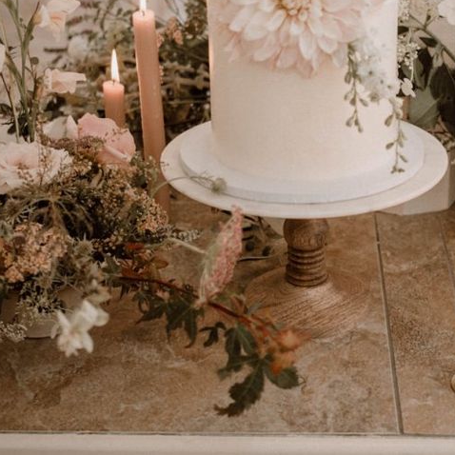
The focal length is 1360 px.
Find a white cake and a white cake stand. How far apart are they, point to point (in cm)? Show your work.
White cake: at (250, 63), depth ≈ 128.6 cm
White cake stand: at (307, 240), depth ≈ 139.4 cm
Offset in the image plane ≈ 18.5 cm
Depth offset = 139.4 − 128.6 = 10.8 cm
Distance = √(offset in the image plane² + depth offset²) = √(18.5² + 10.8²) = 21.4 cm
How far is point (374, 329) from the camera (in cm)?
139.3
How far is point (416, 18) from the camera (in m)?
1.531
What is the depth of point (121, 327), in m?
1.400
